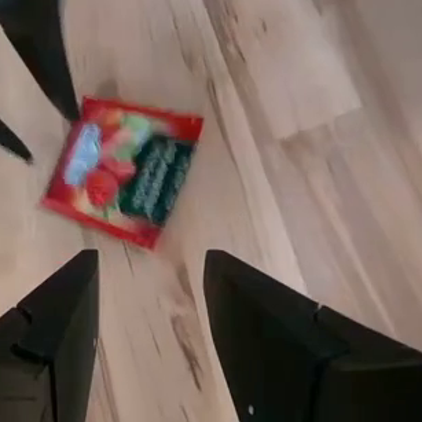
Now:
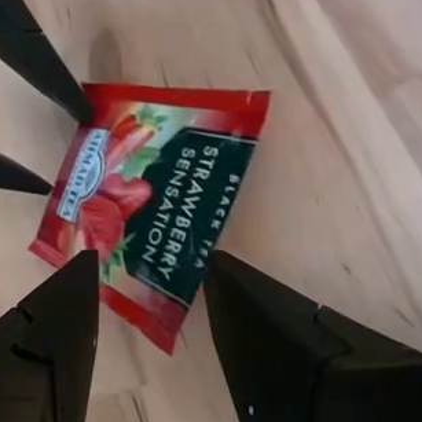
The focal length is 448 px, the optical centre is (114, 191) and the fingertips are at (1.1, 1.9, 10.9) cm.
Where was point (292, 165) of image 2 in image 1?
[212, 171]
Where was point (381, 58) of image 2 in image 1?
[260, 124]
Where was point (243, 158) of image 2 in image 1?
[189, 154]
